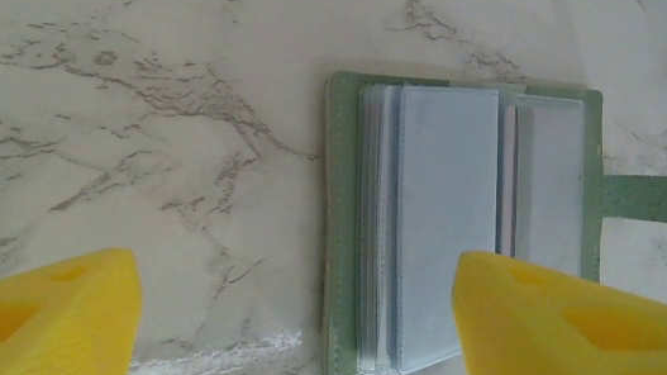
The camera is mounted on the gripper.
Is the gripper pointing at the card holder located at <457, 226> tightly enough, meaning within 3 centimeters? Reply YES or NO. -> NO
If we only count the gripper's forward direction, how far is the card holder located at <457, 226> from the fingertips (centimeters)? Leave out the unit. -> 6.6
